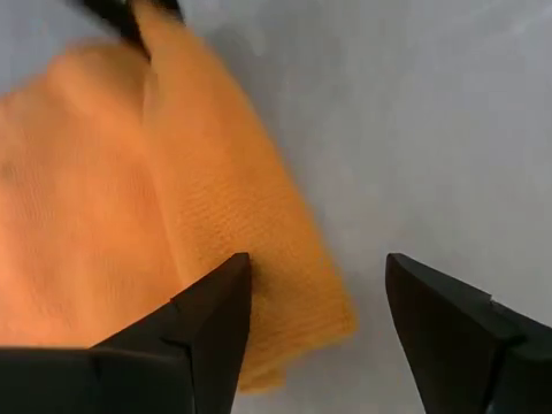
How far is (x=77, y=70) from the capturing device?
165mm

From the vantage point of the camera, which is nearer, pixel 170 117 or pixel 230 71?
pixel 170 117

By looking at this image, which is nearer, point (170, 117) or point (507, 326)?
point (507, 326)

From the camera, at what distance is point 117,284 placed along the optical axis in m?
0.14

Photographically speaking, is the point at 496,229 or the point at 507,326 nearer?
the point at 507,326

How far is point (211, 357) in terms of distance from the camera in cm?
6.8

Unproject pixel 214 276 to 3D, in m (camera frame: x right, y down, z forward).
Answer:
(-0.014, 0.016, 0.088)

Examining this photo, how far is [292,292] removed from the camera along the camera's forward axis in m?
0.11

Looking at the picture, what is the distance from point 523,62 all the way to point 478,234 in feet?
0.23

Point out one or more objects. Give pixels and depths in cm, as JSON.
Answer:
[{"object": "towel", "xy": [91, 207], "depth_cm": 15.3}]

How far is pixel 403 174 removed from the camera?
14.0 centimetres

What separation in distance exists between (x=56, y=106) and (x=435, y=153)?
16.4 cm

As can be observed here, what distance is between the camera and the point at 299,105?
0.515ft

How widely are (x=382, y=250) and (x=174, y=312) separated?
0.09 meters

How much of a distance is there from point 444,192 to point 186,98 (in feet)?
0.32

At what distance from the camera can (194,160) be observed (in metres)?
0.12

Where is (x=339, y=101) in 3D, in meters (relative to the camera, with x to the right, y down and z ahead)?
(0.026, -0.043, 0.153)

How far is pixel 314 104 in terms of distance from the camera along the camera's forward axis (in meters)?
0.16
